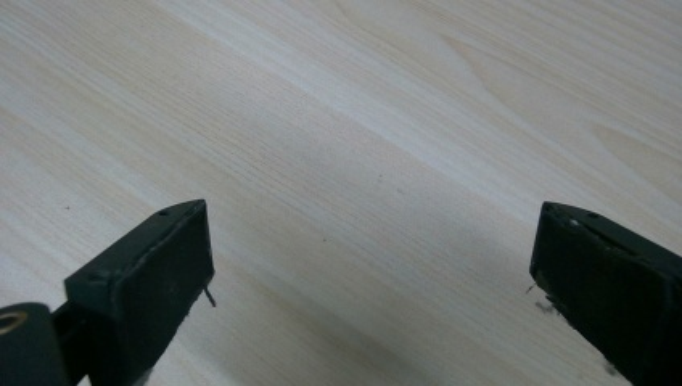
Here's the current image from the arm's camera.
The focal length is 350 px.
what is distance of pixel (322, 346) to the camera Pixel (322, 346) sits about 12.8 centimetres away.
what is distance of pixel (78, 82) to the camera Pixel (78, 82) sits about 15.7 centimetres away.
what is distance of pixel (341, 36) to the camera Pixel (341, 36) sits about 17.6 centimetres away.
